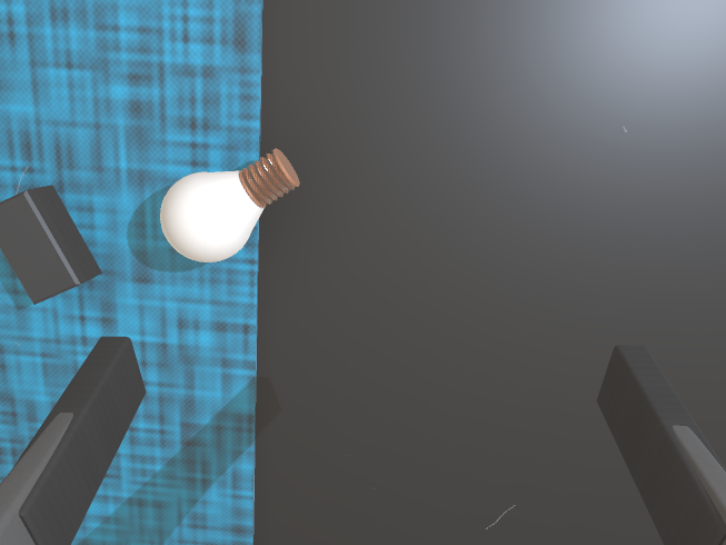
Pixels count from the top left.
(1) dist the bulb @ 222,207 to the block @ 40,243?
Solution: 81 mm.
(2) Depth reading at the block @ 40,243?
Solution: 214 mm.
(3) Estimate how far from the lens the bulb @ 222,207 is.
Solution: 196 mm.
